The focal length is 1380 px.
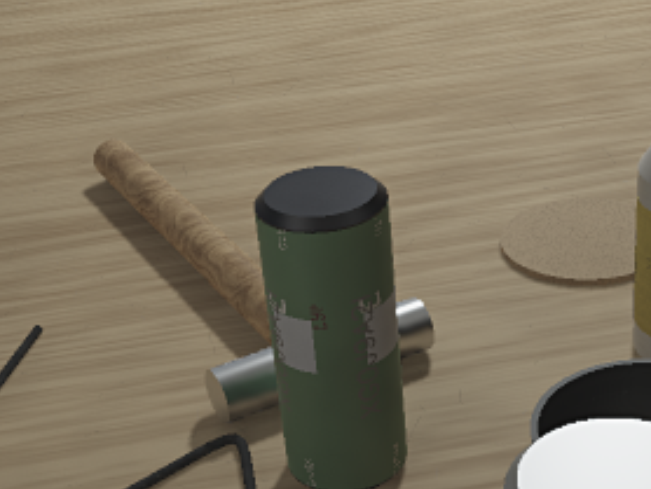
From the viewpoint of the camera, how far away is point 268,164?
892 mm

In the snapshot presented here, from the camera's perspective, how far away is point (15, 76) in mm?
1074

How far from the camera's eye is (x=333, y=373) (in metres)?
0.553

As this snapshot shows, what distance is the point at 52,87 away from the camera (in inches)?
41.15

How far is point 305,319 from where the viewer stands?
54.4 cm
